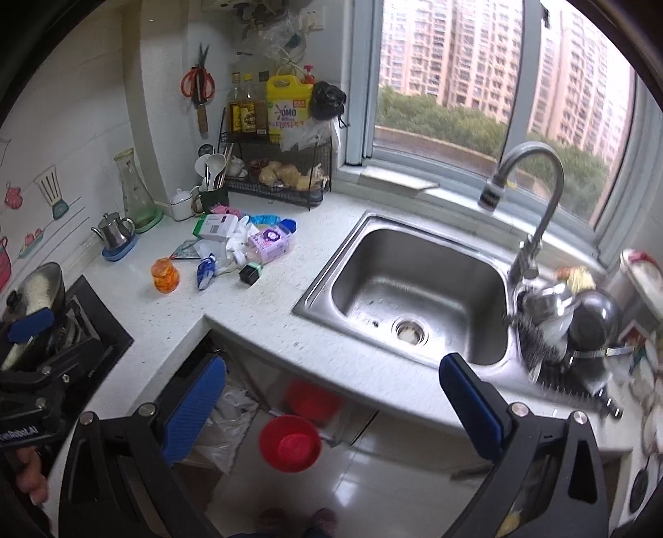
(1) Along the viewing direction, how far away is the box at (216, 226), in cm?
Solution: About 51.7 centimetres
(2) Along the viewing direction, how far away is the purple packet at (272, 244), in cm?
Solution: About 50.9 centimetres
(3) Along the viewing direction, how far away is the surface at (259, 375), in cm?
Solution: About 58.1 centimetres
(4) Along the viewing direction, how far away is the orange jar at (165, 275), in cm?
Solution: About 43.6 centimetres
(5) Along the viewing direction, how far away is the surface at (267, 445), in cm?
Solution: About 76.5 centimetres
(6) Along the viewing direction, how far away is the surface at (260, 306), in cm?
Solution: About 45.0 centimetres
